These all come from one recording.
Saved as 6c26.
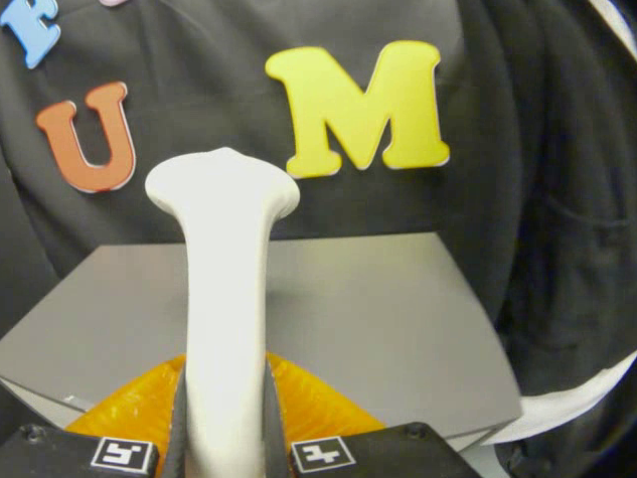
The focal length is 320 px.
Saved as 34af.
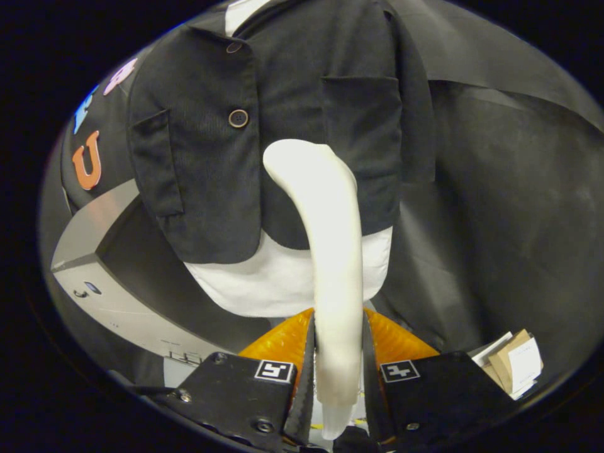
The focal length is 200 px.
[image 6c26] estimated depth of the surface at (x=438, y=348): 27 cm.
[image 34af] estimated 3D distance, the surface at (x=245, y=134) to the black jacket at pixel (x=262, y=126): 2 cm.
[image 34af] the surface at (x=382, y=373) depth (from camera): 6 cm.
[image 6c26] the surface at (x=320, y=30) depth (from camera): 54 cm.
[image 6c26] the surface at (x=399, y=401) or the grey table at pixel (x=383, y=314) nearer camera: The surface at (x=399, y=401).
